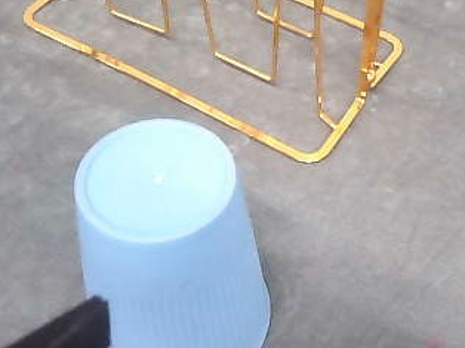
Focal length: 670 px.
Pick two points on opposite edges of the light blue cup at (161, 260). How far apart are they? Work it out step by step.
Actual size ≈ 6.5 cm
Opposite edges: (85, 280), (253, 238)
Size in pixels = √((253 - 85)² + (280 - 238)²) = 173 px
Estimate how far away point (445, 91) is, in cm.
43.2
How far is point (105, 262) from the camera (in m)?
0.236
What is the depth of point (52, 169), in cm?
37.0
